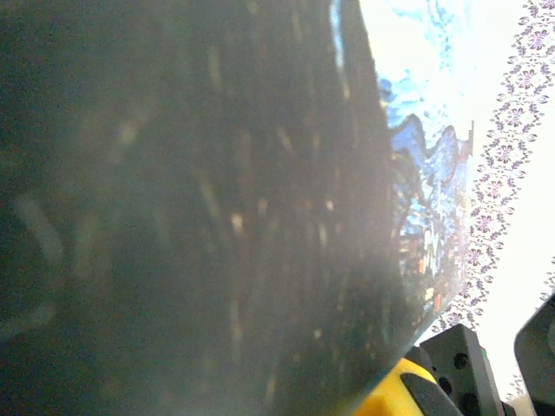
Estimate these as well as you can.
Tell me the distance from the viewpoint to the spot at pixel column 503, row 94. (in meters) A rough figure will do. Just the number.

0.55

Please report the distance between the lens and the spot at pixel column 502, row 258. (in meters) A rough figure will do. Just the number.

0.56

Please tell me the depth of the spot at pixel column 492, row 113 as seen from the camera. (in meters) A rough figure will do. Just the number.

0.56

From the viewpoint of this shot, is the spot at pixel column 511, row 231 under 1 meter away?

yes

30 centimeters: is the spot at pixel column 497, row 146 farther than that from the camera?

yes

